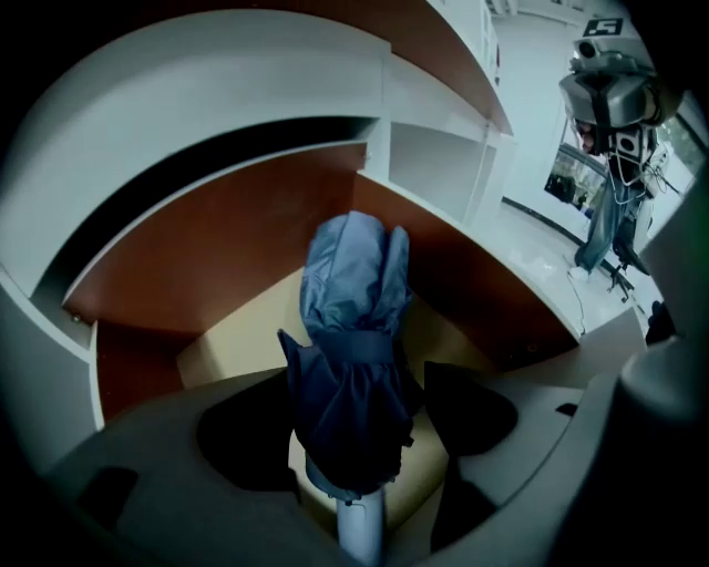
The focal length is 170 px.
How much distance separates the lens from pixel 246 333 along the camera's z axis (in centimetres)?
15.9

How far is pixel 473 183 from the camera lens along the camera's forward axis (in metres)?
0.446

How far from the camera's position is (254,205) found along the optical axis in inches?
4.41

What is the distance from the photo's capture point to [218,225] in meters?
0.100

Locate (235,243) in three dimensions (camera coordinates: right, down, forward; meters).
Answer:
(-0.104, -0.035, 0.121)

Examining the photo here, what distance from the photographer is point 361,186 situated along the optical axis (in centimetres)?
17.2

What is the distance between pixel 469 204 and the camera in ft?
1.730

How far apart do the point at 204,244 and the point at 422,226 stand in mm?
188

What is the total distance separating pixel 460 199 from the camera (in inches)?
19.95

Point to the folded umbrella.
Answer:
[352,366]

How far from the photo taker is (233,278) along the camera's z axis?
141 mm

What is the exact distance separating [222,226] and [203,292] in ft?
0.226

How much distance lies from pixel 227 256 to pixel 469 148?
0.616 meters

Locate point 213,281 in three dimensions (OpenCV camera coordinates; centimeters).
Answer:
(-13.4, -0.2, 12.5)
